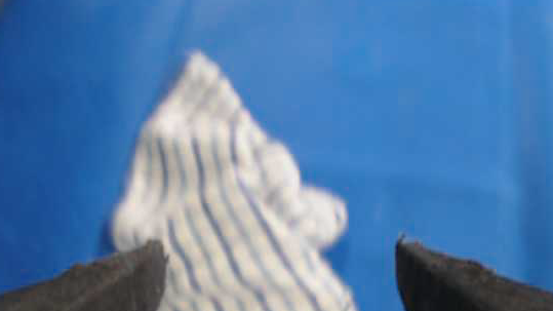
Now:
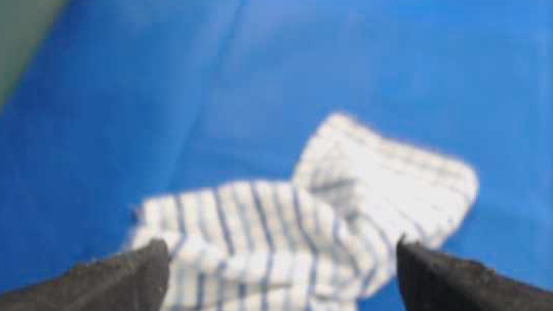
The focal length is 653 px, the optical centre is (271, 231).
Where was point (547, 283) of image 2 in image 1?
[505, 265]
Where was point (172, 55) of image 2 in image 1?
[128, 35]
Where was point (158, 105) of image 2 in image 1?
[115, 89]
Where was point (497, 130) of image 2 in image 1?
[457, 108]
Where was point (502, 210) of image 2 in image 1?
[462, 192]
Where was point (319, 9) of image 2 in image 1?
out of view
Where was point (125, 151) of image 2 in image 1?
[82, 139]
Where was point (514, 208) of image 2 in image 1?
[474, 189]
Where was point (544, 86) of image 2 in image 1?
[505, 61]
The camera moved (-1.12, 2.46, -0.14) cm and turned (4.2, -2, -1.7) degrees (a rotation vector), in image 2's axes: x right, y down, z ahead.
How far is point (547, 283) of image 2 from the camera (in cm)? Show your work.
Same point in image 1: (505, 265)
Lens distortion: small
With the camera's turn undone = (505, 265) rotated by (-4.2, 2, 1.7) degrees = (531, 321)
Shift in y = 321 - 283 = 38 px
Pixels from centre = 321 - 231 = 90 px
Depth = (focal length · move down - pixels from centre · move ahead) / shift = (653 · 2.46 - 90 · (-0.14)) / 38 = (1606.38 - (-12.6)) / 38 = 1618.98 / 38 = 42.6 cm
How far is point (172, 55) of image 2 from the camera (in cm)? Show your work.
Same point in image 1: (128, 35)
Lens distortion: small
With the camera's turn undone = (128, 35) rotated by (-4.2, 2, 1.7) degrees = (159, 84)
Shift in y = 84 - 55 = 29 px
Pixels from centre = 84 - 231 = -147 px
Depth = (focal length · move down - pixels from centre · move ahead) / shift = (653 · 2.46 - (-147) · (-0.14)) / 29 = (1606.38 - 20.58) / 29 = 1585.8 / 29 = 54.7 cm
